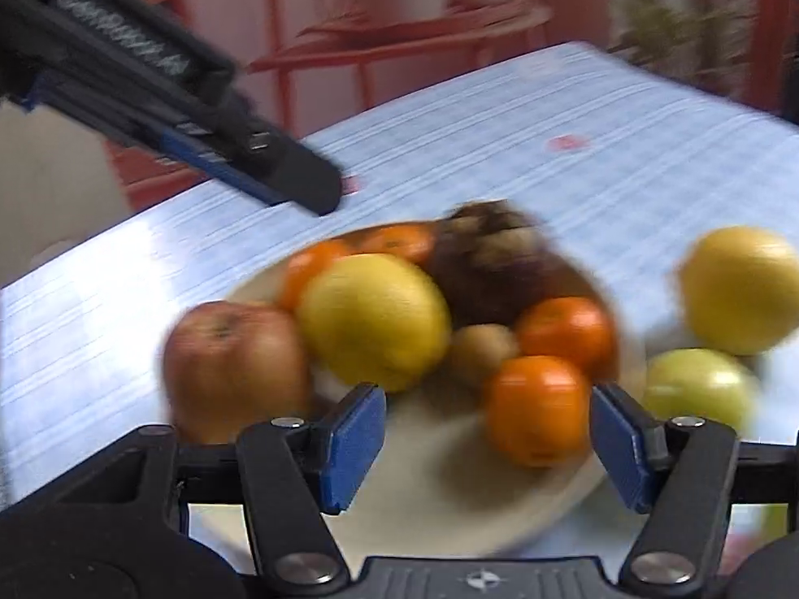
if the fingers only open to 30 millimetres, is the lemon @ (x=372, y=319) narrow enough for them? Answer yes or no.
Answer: No.
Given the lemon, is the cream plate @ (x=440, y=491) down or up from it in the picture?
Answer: down
